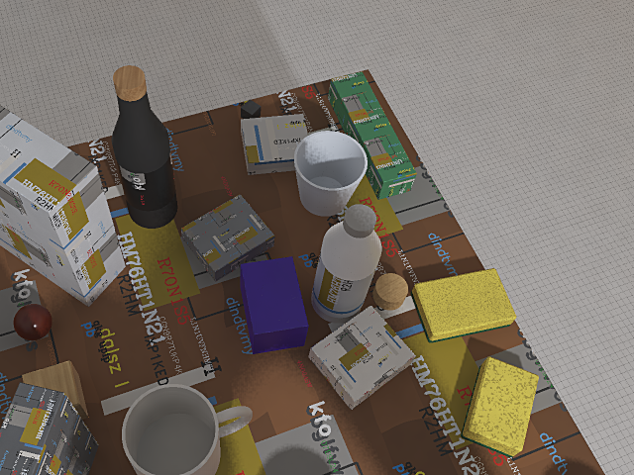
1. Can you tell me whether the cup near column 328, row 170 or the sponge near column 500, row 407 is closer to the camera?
sponge
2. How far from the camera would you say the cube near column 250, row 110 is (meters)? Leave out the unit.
0.933
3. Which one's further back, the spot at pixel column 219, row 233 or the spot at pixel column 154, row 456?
spot at pixel column 219, row 233
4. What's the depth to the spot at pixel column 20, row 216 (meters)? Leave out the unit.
0.678
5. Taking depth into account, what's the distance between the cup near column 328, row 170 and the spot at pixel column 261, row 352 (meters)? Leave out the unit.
0.253
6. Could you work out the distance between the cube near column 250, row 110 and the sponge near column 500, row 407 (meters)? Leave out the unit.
0.478
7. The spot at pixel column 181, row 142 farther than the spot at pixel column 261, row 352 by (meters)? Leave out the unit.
0.135
